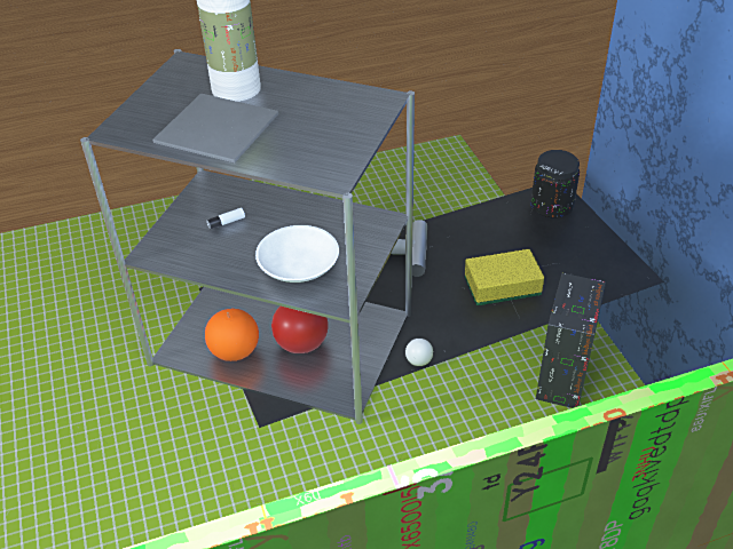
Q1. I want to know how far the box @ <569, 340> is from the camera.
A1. around 112 centimetres

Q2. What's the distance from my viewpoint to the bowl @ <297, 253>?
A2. around 115 centimetres

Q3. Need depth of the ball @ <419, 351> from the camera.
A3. around 124 centimetres

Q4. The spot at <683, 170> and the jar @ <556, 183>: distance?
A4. around 27 centimetres

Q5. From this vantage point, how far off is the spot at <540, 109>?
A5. around 289 centimetres

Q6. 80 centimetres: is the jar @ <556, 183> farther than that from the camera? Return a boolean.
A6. true

